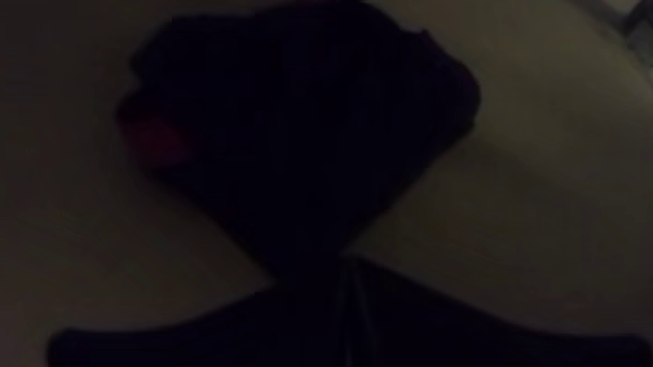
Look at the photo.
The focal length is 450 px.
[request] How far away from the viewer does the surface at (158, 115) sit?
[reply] 21.7 cm
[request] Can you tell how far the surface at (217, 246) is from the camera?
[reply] 22.8 cm
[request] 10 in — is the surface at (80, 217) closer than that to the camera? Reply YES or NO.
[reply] YES
